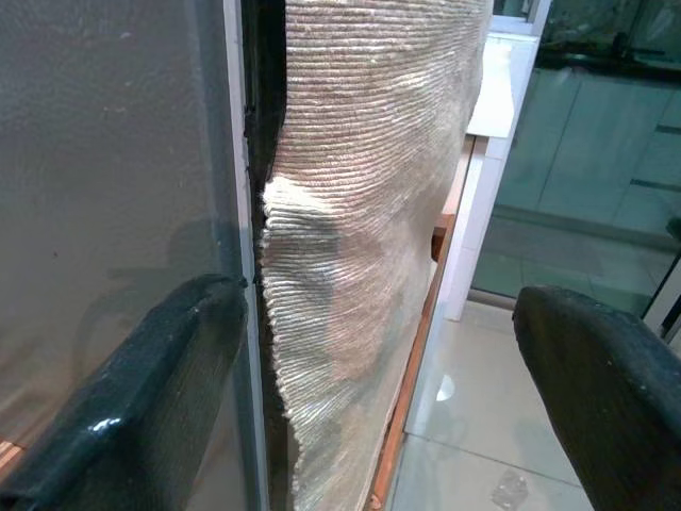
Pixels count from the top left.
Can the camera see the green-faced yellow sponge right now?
No.
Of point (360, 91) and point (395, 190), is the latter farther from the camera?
Yes.
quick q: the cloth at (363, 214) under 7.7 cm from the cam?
No.
